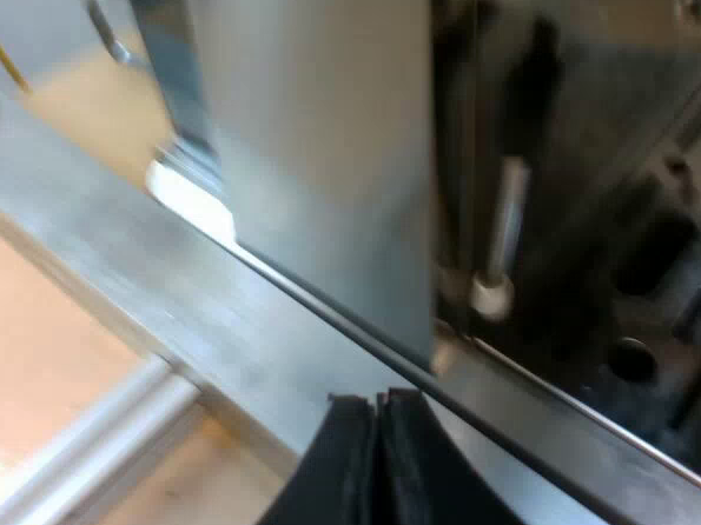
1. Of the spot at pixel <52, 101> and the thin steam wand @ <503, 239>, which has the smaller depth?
Closer: the thin steam wand @ <503, 239>
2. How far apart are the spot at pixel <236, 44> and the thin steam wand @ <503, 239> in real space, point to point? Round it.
Roughly 11 centimeters.
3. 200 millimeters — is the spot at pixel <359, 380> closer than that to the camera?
No
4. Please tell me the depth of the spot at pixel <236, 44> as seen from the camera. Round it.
I'd say 23 centimeters.
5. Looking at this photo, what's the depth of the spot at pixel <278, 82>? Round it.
I'd say 23 centimeters.
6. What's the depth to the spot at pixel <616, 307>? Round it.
Maybe 30 centimeters.
